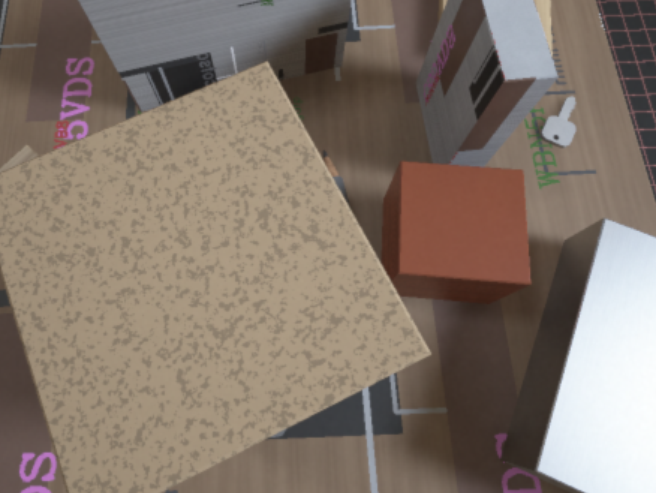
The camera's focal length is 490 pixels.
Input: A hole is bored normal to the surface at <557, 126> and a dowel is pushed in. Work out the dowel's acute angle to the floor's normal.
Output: 0 deg
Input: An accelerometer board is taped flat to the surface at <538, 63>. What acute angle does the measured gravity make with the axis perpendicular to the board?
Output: 0 deg
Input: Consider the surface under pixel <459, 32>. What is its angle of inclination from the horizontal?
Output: 90 deg
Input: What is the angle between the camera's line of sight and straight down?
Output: 17 deg
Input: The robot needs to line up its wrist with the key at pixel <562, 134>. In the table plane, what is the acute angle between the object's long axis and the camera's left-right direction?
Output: 63 deg
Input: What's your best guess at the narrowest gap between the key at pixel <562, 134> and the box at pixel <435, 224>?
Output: 7 cm
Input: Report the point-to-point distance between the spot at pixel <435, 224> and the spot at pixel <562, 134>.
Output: 15 cm
